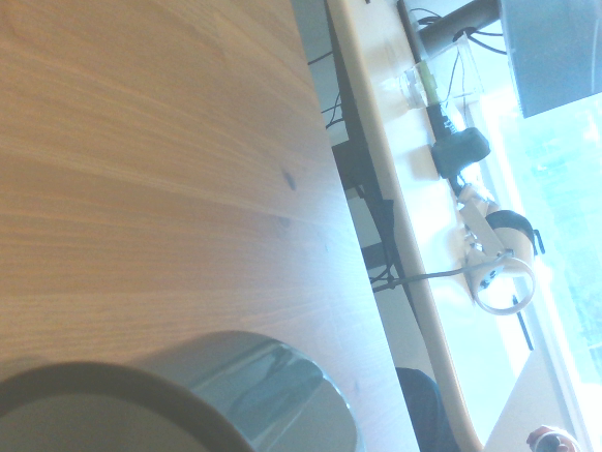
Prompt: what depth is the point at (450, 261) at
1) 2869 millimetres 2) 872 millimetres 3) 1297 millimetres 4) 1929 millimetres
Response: 2

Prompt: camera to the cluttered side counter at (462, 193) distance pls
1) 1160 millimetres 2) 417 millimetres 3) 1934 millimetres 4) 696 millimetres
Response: 1

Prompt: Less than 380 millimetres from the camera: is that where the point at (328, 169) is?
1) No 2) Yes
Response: 1

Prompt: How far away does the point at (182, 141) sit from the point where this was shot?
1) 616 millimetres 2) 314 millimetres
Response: 2

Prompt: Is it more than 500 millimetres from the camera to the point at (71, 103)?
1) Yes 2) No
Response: 2

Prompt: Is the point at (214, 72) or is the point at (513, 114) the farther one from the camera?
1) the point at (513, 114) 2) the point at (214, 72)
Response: 1

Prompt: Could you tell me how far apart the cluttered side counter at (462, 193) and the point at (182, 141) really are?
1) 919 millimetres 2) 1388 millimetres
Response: 1

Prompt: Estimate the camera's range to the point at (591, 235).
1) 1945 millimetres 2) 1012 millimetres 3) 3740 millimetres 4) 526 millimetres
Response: 1

